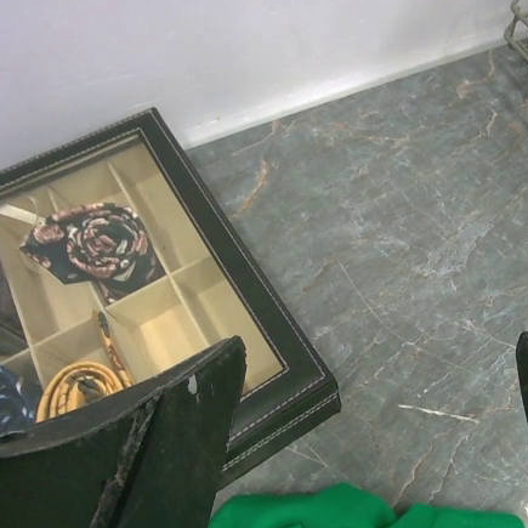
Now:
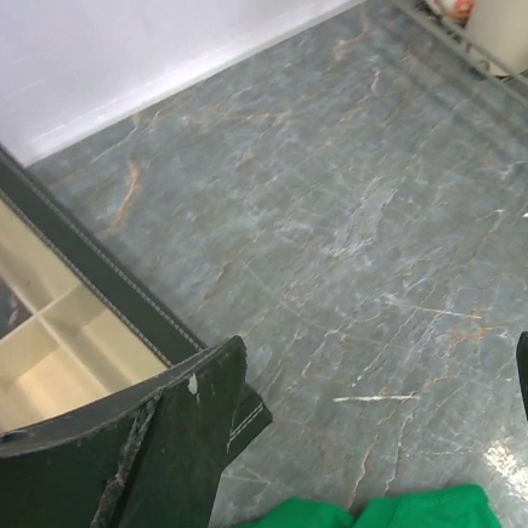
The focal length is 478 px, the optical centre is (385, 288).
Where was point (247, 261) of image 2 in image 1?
[345, 265]
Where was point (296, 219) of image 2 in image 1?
[396, 235]
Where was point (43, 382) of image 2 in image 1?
[160, 332]
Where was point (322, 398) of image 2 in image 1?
[388, 401]
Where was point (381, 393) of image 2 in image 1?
[443, 410]
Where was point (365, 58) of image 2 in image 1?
[486, 100]
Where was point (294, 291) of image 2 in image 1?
[381, 300]
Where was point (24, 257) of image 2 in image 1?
[169, 226]
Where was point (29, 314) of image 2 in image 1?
[163, 274]
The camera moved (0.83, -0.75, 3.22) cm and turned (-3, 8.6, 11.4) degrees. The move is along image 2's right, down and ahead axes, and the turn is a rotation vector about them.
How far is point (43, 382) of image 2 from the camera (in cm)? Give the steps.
In image 1: (160, 332)
Lens distortion: too large to triangulate
Depth ≈ 36.1 cm
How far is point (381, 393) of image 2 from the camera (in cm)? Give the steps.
In image 1: (443, 410)
Lens distortion: small
Without the rotation = (443, 410) rotated by (3, -8.6, -11.4) degrees = (391, 376)
Shift in y = 376 - 393 = -17 px
Pixels from centre = 376 - 288 = 88 px
Depth = (focal length × move down - pixels from centre × move ahead) / shift = (478 × (-0.75) - 88 × 3.22) / (-17) = (-358.5 - 283.36) / (-17) = -641.86 / (-17) = 37.8 cm
